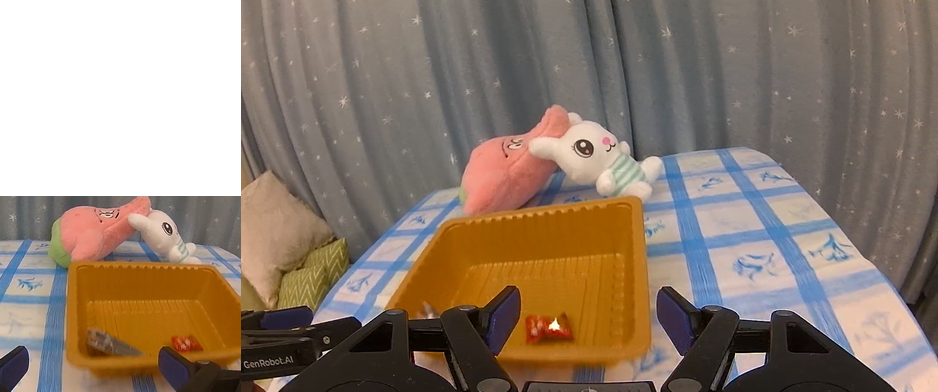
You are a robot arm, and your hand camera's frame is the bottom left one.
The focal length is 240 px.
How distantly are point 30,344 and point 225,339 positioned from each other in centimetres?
29.9

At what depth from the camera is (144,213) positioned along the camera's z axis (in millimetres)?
484

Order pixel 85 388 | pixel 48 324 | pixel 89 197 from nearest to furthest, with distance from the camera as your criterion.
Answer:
1. pixel 85 388
2. pixel 48 324
3. pixel 89 197

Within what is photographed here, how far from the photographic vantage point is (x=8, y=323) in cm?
33.4

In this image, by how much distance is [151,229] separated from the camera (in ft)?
1.514

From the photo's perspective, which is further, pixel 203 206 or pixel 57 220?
pixel 203 206

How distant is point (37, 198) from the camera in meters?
0.632

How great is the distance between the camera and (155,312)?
402 mm

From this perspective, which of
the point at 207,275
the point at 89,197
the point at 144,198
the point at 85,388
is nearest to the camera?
the point at 85,388

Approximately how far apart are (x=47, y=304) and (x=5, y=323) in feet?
0.276

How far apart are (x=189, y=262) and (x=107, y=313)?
0.230m

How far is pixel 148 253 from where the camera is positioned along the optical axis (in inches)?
24.86

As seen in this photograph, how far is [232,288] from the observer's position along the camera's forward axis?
370mm

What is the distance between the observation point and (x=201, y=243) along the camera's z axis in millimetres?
826

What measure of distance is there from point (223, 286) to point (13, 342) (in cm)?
34.6

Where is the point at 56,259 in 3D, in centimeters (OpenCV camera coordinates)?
(-13.5, -7.4, 48.8)

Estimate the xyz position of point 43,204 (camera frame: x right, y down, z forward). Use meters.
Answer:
(-0.228, -0.269, 0.646)

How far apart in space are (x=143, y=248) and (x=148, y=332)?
0.359m

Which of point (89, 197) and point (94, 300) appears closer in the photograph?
point (94, 300)

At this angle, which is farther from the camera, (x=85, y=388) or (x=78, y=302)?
(x=78, y=302)

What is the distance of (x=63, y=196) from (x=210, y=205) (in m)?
0.507

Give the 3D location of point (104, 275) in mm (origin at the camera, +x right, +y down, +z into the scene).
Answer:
(-26, -30, 388)

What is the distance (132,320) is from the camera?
14.87 inches
